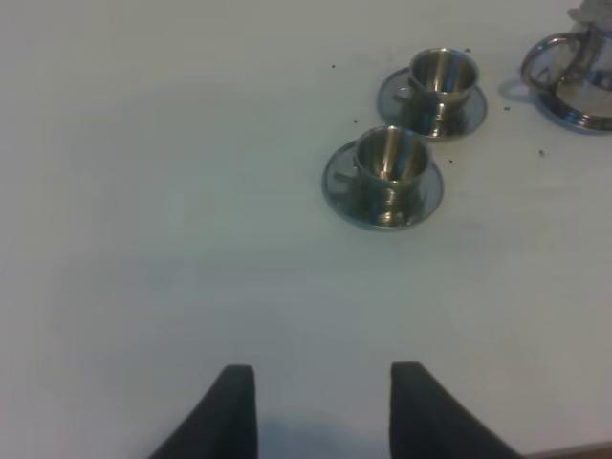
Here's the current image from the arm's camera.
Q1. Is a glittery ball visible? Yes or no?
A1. no

Q2. Point to any cups.
A2. <390, 158>

